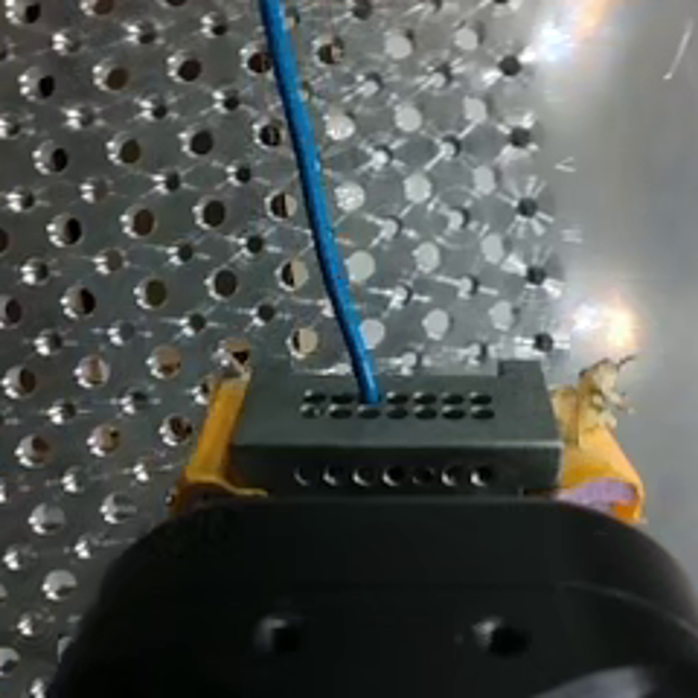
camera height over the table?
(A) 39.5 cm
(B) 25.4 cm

(B)

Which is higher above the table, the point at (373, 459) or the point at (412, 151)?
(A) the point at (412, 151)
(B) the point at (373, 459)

(B)

